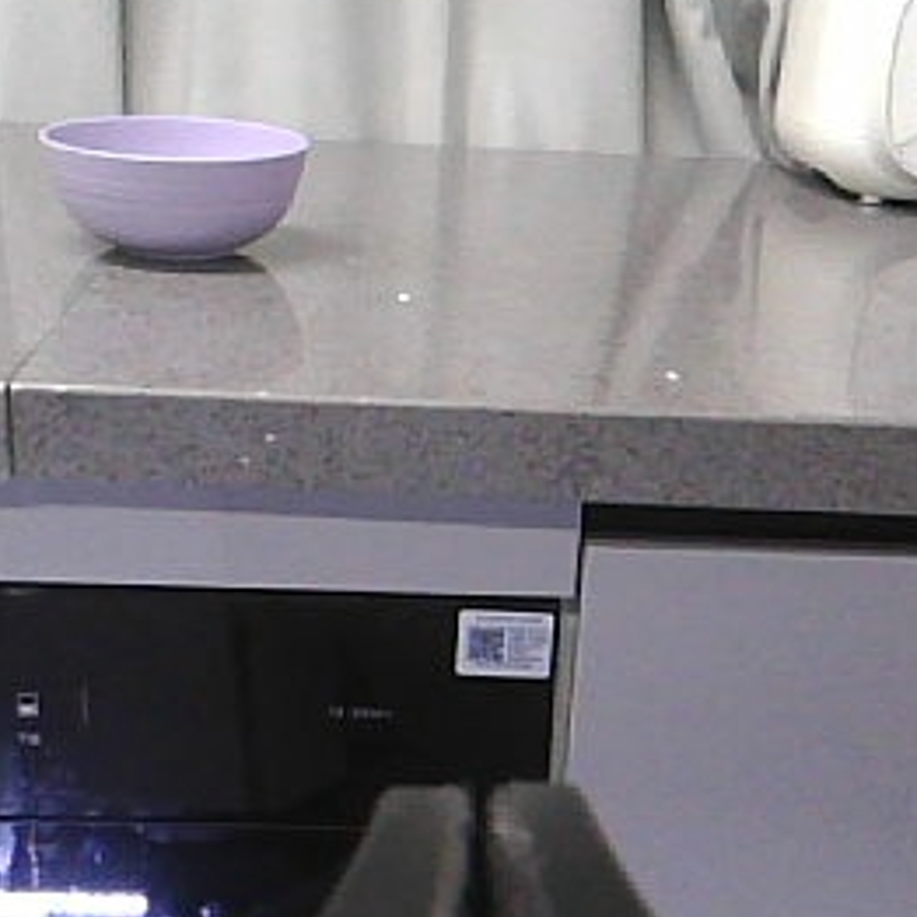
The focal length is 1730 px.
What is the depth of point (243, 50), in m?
1.262
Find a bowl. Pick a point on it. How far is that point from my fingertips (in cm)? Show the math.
Where the fingertips would meet: at (487, 912), depth: about 12.0 cm
Bowl: at (180, 187), depth: about 82.6 cm
Ahead = object depth - fingertip depth = 82.6 - 12.0 = 70.6 cm
Right of the fingertips: about -14.5 cm
Down from the fingertips: about -17.0 cm
Distance = sqrt(ahead^2 + right^2 + down^2) = sqrt(70.6^2 + (-14.5)^2 + (-17.0)^2) = 74.1 cm
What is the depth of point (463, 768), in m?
0.751
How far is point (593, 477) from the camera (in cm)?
68.7
